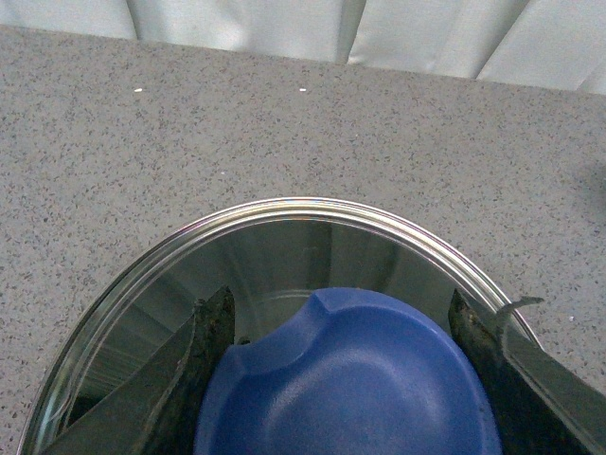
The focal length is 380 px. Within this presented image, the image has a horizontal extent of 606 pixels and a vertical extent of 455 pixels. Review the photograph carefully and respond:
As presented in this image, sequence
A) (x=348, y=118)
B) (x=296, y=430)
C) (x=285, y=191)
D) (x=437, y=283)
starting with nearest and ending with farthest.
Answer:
(x=296, y=430), (x=437, y=283), (x=285, y=191), (x=348, y=118)

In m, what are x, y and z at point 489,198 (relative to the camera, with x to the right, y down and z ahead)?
(0.142, -0.027, 0.287)

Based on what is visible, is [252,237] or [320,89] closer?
[252,237]

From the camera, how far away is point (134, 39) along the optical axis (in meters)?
0.348

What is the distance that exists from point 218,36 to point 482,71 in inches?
9.76

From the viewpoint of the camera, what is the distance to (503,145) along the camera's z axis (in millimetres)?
318

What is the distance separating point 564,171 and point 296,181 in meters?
0.223

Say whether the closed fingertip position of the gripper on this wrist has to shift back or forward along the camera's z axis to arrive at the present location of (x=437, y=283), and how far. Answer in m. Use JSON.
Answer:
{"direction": "forward", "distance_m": 0.052}

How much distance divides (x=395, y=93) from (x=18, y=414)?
34.7 centimetres

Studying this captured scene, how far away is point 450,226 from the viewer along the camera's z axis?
10.62 inches

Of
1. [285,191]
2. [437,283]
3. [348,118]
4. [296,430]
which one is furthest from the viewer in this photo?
[348,118]

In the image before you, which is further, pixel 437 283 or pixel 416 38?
pixel 416 38

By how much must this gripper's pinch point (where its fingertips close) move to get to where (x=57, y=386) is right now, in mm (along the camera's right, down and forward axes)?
(-86, 29, 14)

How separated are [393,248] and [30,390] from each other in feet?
0.648

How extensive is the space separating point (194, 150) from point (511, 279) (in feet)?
0.798

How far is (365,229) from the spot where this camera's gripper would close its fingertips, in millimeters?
62

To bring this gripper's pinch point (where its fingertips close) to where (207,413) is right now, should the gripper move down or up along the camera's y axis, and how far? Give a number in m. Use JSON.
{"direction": "down", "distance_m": 0.017}

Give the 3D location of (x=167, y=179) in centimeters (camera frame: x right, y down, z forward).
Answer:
(-9.7, -3.8, 26.9)

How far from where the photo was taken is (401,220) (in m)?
0.161

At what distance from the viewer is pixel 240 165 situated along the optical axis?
28.1cm

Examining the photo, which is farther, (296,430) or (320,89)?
(320,89)

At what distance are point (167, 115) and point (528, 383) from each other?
0.303 meters

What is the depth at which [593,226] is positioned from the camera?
0.282 meters

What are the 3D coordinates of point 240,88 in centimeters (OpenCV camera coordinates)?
(-5.3, -12.4, 32.4)

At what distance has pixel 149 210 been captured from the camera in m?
0.255

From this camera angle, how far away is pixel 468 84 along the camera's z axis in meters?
0.353

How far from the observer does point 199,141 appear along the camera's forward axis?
290mm
